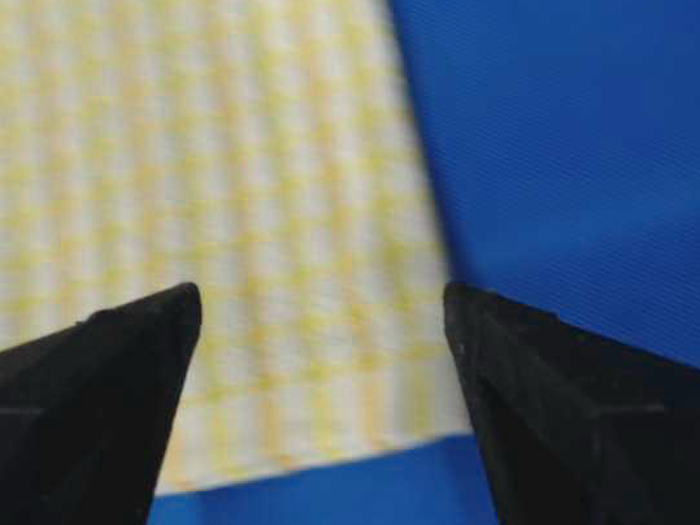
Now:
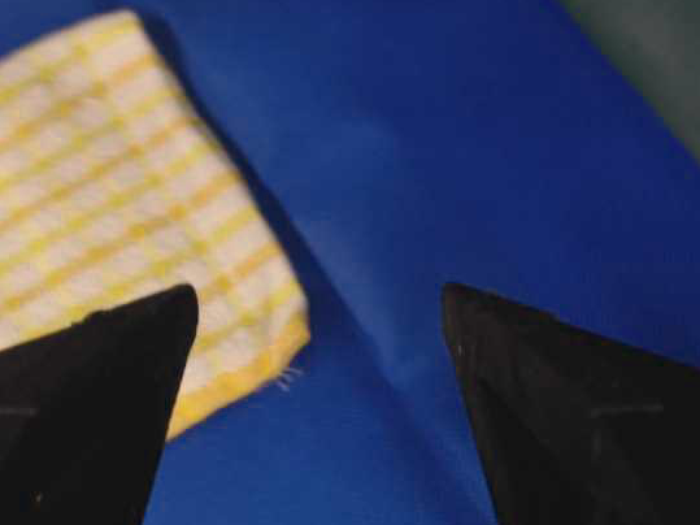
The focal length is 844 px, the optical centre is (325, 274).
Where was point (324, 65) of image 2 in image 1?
out of view
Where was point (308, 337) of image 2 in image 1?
out of view
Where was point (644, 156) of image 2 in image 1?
out of view
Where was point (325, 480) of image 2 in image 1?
out of view
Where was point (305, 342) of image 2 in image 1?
out of view
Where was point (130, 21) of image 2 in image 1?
out of view
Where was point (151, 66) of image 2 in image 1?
out of view
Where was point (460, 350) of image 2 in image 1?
on the gripper
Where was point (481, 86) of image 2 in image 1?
out of view
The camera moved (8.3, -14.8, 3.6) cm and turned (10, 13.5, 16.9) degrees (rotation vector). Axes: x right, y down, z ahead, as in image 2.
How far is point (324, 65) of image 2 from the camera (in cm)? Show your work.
In image 1: out of view, so can't triangulate
Depth ≈ 27.9 cm
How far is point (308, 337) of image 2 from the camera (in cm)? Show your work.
In image 1: out of view, so can't triangulate
Depth ≈ 23.5 cm
